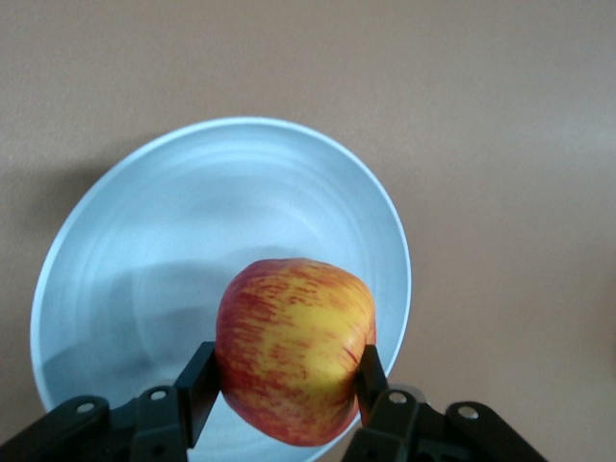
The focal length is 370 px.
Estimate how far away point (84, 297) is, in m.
0.169
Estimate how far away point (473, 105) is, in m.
0.284
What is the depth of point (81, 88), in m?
0.169
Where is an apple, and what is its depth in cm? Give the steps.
Pixel: (294, 347)
Endpoints: (267, 434), (314, 261)
Span in the image = sqrt((314 - 267)^2 + (434 - 261)^2) = 179 px
Physical span ≈ 6.6 cm
Distance = focal length * physical span / span in the image = 370 * 6.6 / 179 = 13.6 cm
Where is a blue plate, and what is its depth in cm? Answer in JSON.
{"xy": [193, 221], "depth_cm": 19.4}
